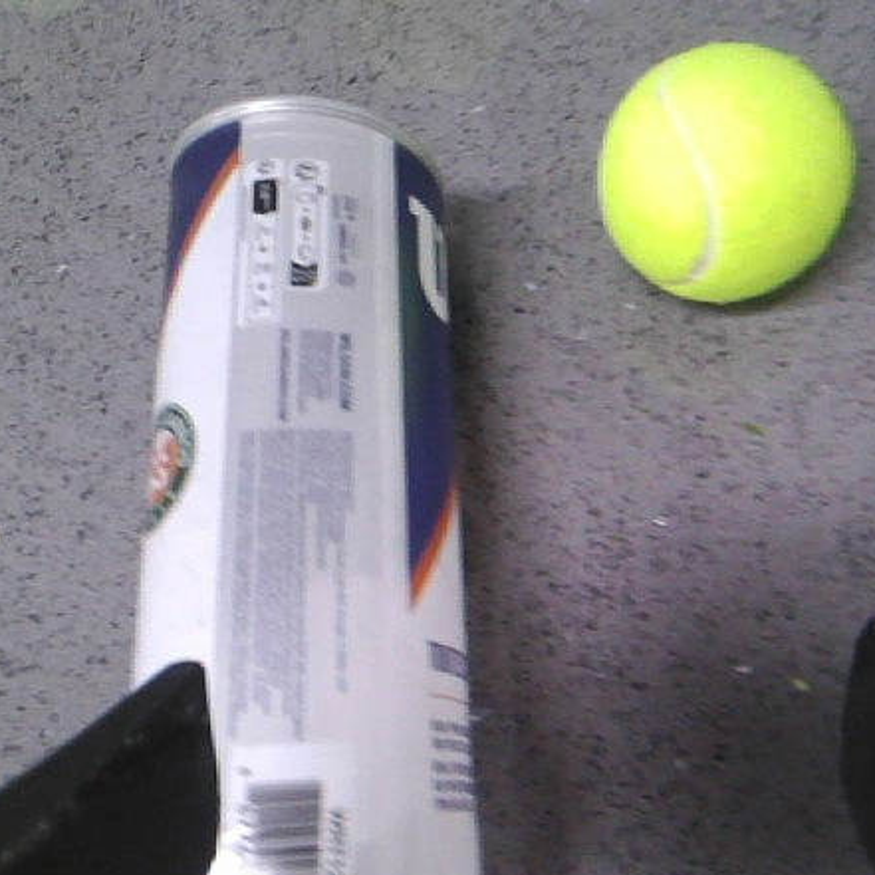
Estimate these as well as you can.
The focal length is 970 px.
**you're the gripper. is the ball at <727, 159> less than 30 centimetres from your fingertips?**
yes

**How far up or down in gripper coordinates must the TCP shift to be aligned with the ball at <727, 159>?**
up by 5.4 centimetres

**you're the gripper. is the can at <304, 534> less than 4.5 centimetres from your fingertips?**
no

